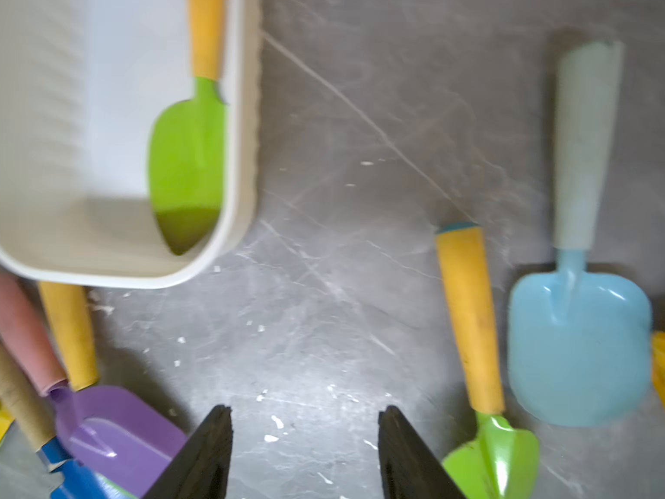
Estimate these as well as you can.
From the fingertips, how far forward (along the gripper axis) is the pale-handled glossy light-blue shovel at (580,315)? ~7.8 centimetres
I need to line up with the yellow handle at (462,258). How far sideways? 9.3 centimetres right
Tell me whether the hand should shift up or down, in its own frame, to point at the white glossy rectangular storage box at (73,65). up
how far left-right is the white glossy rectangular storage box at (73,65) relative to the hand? 16.4 centimetres left
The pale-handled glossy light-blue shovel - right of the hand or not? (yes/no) yes
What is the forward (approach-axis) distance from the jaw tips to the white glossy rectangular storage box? ~17.9 centimetres
